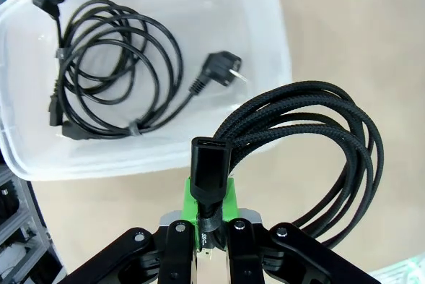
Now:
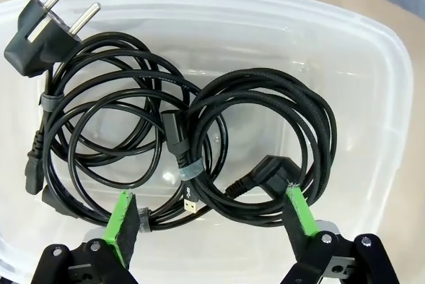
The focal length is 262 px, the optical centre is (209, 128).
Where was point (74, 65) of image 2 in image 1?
[74, 26]
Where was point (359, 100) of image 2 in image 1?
[286, 5]
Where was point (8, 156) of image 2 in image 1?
[36, 104]
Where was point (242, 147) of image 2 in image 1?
[197, 58]
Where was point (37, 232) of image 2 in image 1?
[58, 153]
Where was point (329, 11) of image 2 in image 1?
out of view
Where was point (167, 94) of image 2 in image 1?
[131, 26]
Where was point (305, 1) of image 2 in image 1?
out of view
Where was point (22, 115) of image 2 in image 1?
[45, 75]
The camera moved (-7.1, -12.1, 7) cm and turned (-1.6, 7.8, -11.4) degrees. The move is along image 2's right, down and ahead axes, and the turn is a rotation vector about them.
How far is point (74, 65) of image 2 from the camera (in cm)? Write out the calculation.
Match in image 1: (74, 26)
Lens distortion: too large to triangulate
Estimated depth ≈ 18.6 cm
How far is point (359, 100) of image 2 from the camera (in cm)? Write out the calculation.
Match in image 1: (286, 5)
Lens distortion: too large to triangulate
Estimated depth ≈ 24.6 cm
